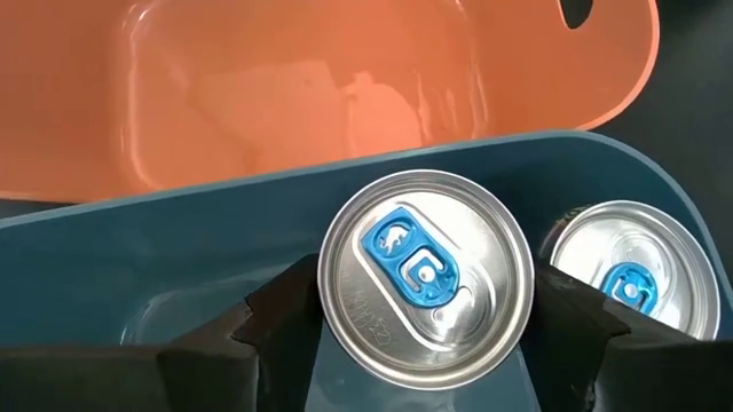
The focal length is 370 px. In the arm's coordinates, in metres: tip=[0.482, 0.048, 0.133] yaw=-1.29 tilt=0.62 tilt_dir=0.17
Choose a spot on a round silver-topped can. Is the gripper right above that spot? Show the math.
Round silver-topped can: pixel (426, 275)
Going straight down, the gripper lands at: (407, 269)
Offset right in the image: about 0.002 m
Offset up in the image: about -0.003 m
Image right, in the arm's axes = (cos(yaw), sin(yaw)) = (cos(-1.29), sin(-1.29)) = (0.277, -0.961)
Image up, in the arm's axes = (-sin(yaw), cos(yaw)) = (0.961, 0.277)
Move = offset right * image right + offset up * image up = 0.002 * (0.277, -0.961) + (-0.003) * (0.961, 0.277) = (-0.002, -0.003) m
New position = tip + move = (0.482, 0.048) + (-0.002, -0.003) = (0.480, 0.045) m
Distance to move = sqrt((-0.002)^2 + (-0.003)^2) = 0.004 m
Lined up (within 0.02 m)? 0.004 < 0.02, so yes
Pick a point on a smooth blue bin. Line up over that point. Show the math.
Smooth blue bin: pixel (136, 258)
Going straight down, the gripper lands at: (407, 269)
Offset right in the image: about -0.111 m
Offset up in the image: about 0.010 m
Image right, in the arm's axes = (cos(yaw), sin(yaw)) = (cos(-1.29), sin(-1.29)) = (0.277, -0.961)
Image up, in the arm's axes = (-sin(yaw), cos(yaw)) = (0.961, 0.277)
Move = offset right * image right + offset up * image up = -0.111 * (0.277, -0.961) + 0.010 * (0.961, 0.277) = (-0.021, 0.109) m
New position = tip + move = (0.482, 0.048) + (-0.021, 0.109) = (0.461, 0.157) m
Distance to move = sqrt((-0.021)^2 + 0.109^2) = 0.111 m
Already lined up (within 0.02 m)? 0.111 >= 0.02, so no
